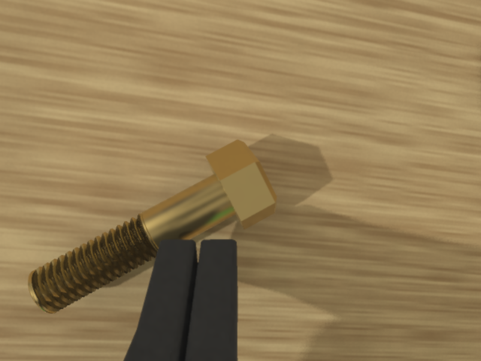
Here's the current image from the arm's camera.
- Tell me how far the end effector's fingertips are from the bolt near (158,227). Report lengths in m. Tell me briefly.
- I estimate 0.014m.
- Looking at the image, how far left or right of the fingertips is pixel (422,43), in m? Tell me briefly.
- From here, 0.062m right.
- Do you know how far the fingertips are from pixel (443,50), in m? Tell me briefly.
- Close to 0.093m.
